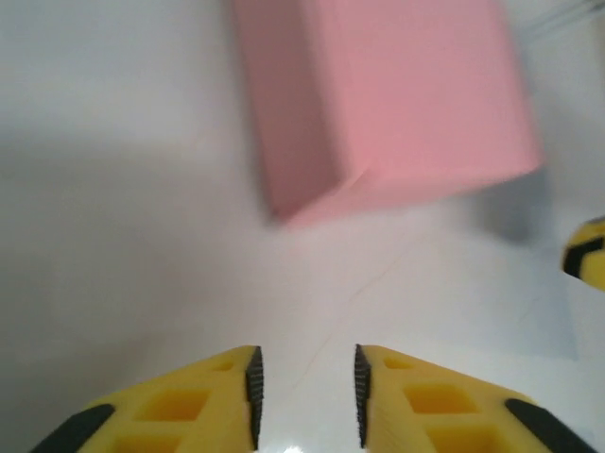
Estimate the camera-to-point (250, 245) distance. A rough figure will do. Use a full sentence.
Point (250, 245) appears at a camera distance of 0.13 m.
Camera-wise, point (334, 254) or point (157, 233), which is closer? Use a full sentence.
Of point (334, 254) and point (157, 233), the shallower in depth is point (157, 233).
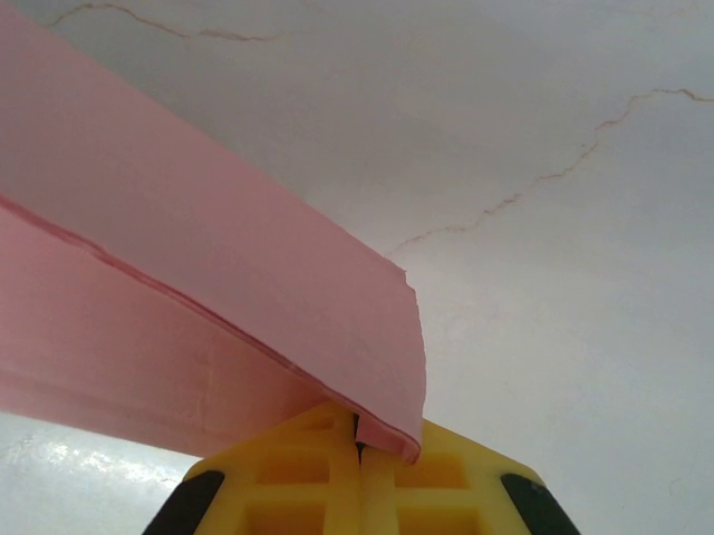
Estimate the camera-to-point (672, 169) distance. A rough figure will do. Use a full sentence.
Point (672, 169) appears at a camera distance of 0.20 m.
